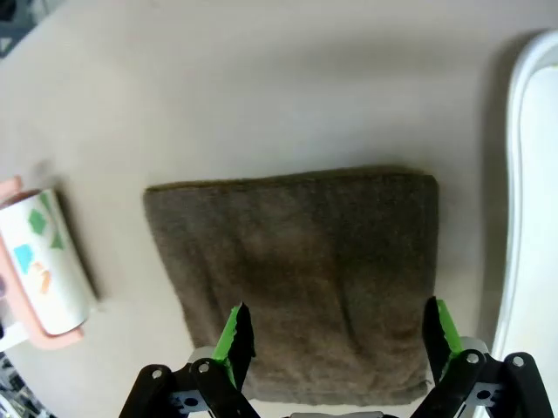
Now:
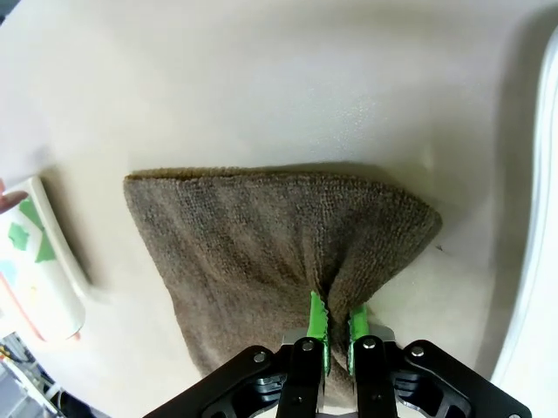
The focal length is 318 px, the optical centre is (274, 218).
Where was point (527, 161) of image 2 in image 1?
[503, 164]
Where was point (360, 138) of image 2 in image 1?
[363, 149]
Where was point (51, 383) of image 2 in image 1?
[37, 413]
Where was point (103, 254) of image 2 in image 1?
[112, 265]
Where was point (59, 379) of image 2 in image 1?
[48, 402]
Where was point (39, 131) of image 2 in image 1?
[54, 142]
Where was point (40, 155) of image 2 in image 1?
[53, 166]
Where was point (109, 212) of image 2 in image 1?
[123, 221]
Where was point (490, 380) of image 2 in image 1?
hidden
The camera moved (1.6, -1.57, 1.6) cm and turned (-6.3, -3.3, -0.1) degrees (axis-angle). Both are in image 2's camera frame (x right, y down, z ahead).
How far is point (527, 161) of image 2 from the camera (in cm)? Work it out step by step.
Match in image 1: (503, 164)
Lens distortion: too large to triangulate
Depth by eye ≈ 9.6 cm
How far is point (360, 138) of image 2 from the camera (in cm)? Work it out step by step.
Match in image 1: (363, 149)
Lens distortion: small
Without the rotation = (363, 149) rotated by (6.3, 3.3, 0.1) degrees = (386, 110)
Parallax in y = 110 - 138 = -28 px
Pixels from centre = 110 - 218 = -108 px
Depth = (focal length × move down - pixels from centre × move ahead) / parallax = (318 × (-1.57) - (-108) × 1.6) / (-28) = (-499.26 - (-172.8)) / (-28) = -326.46 / (-28) = 11.7 cm
